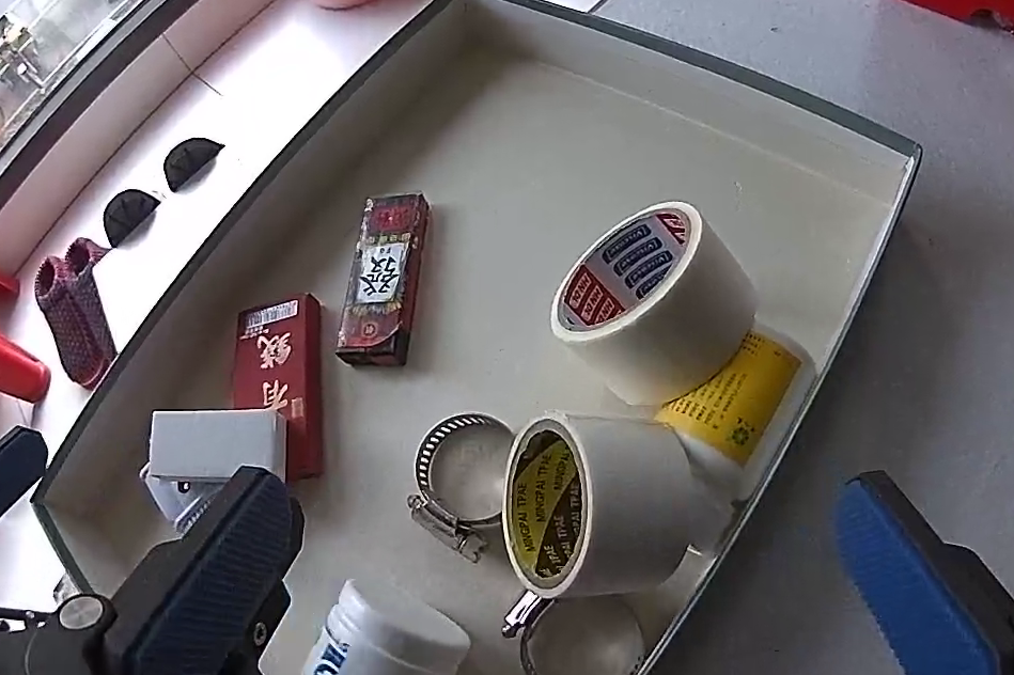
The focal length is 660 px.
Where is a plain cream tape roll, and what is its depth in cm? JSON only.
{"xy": [656, 308], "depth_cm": 15.8}
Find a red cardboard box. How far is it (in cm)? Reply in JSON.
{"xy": [276, 365], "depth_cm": 21.7}
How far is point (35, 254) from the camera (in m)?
1.108
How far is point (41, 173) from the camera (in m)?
1.059
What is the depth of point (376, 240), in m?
0.235
